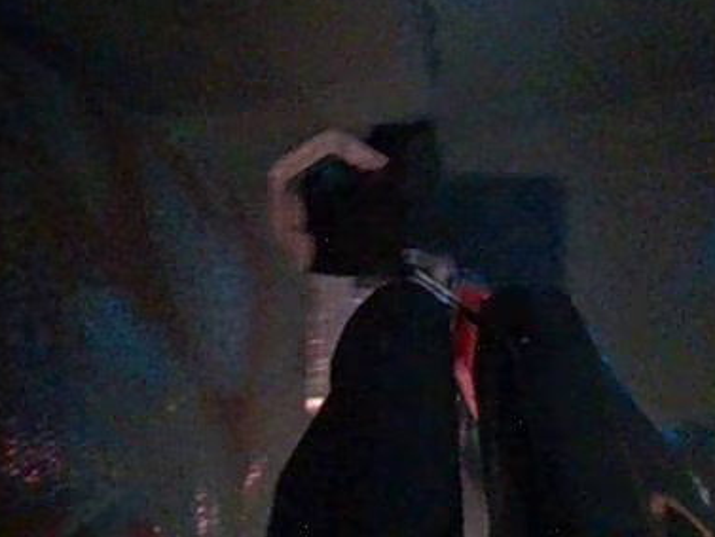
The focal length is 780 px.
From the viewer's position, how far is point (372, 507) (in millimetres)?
63

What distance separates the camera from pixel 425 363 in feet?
0.258

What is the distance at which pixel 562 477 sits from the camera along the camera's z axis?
64mm

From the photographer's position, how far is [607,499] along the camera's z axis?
0.062 m

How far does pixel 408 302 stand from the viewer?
88mm

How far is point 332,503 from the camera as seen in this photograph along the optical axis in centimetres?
6.4

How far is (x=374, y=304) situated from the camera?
9.1 cm
